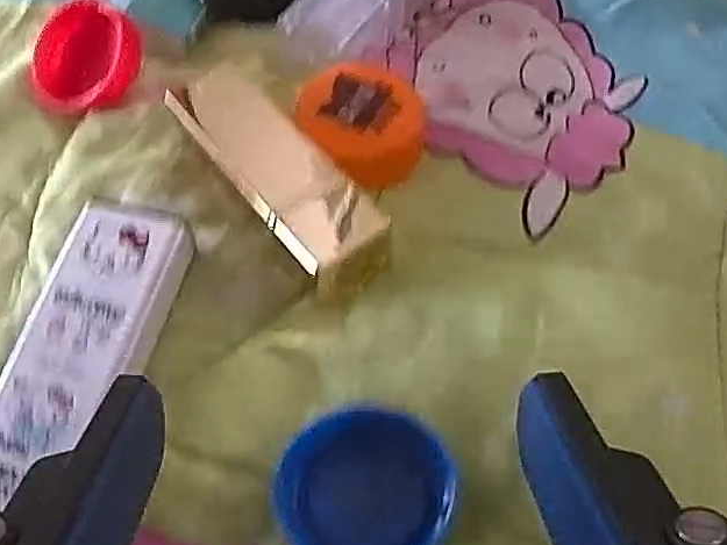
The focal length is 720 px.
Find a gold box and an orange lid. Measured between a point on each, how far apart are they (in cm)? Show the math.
Gold box: pixel (283, 193), depth ≈ 14.1 cm
Orange lid: pixel (361, 112), depth ≈ 15.9 cm
Offset in the image plane ≈ 2.4 cm
Depth offset = 15.9 − 14.1 = 1.8 cm
Straight-line distance = √(offset in the image plane² + depth offset²) = √(2.4² + 1.8²) = 3.0 cm
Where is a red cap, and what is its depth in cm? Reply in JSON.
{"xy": [85, 54], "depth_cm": 18.1}
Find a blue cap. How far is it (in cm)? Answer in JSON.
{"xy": [366, 489], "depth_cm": 11.9}
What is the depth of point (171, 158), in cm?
16.9
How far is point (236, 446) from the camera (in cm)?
12.9
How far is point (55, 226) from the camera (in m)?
0.158
